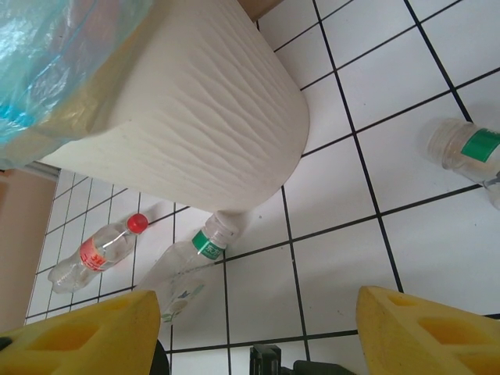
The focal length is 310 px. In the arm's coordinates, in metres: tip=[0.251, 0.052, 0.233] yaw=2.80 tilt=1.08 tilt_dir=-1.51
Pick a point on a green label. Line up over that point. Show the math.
Green label: pixel (485, 140)
Going straight down, the gripper lands at: (415, 331)
Offset right in the picture ≈ 0.088 m
Offset up in the picture ≈ 0.124 m
Picture right, in the arm's axes = (cos(yaw), sin(yaw)) = (cos(2.80), sin(2.80)) = (-0.942, 0.335)
Picture up, in the arm's axes = (-sin(yaw), cos(yaw)) = (-0.335, -0.942)
Move = offset right × picture right + offset up × picture up = 0.088 × (-0.942, 0.335) + 0.124 × (-0.335, -0.942) = (-0.124, -0.087) m
Goal = tip + move = (0.251, 0.052) + (-0.124, -0.087) = (0.127, -0.035) m
Distance to move = √((-0.124)² + (-0.087)²) = 0.151 m
Lined up already (within 0.02 m)? 0.151 ≥ 0.02, so no
